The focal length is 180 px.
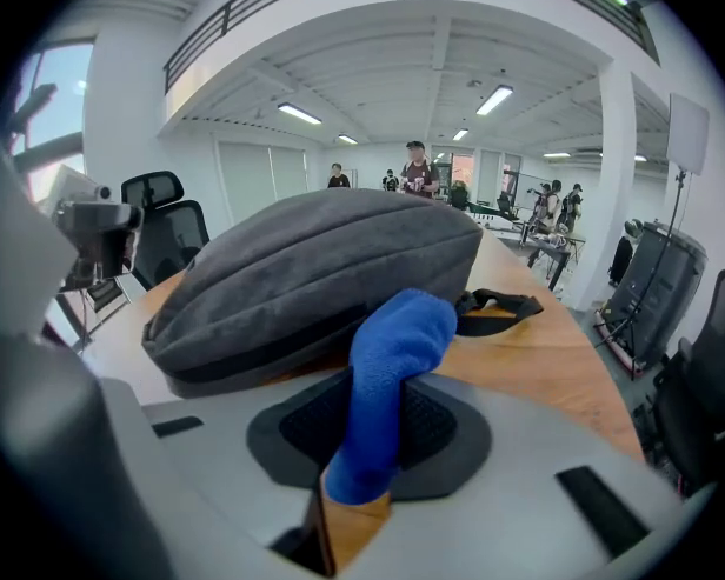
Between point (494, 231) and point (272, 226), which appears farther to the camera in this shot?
point (494, 231)

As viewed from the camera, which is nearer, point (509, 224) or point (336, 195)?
point (336, 195)

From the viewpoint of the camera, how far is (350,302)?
0.433 feet

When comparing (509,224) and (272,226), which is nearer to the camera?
(272,226)

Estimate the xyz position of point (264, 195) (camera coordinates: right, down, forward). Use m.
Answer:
(-2.515, -2.360, 3.864)

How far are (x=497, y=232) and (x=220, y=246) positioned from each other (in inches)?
76.02

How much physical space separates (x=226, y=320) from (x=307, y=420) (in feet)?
0.297

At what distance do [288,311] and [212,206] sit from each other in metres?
4.166

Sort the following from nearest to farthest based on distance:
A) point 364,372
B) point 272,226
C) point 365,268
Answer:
point 364,372 → point 365,268 → point 272,226

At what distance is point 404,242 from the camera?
146mm

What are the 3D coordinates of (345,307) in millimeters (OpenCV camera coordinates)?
(-13, 13, 131)

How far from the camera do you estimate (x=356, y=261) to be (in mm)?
133

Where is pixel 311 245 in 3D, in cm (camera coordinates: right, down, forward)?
(-4.1, -3.5, 13.5)

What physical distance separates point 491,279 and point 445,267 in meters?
0.213

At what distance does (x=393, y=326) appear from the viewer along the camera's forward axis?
105mm

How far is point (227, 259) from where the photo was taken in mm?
138

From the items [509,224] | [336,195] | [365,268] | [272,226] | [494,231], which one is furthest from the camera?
[509,224]

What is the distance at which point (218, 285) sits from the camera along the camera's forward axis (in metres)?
0.123

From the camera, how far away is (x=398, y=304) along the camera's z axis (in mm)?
119

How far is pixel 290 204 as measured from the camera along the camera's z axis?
197 mm

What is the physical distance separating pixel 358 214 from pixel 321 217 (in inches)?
1.33

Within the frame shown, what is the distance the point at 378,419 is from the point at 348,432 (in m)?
0.020

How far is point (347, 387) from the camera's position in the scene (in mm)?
92
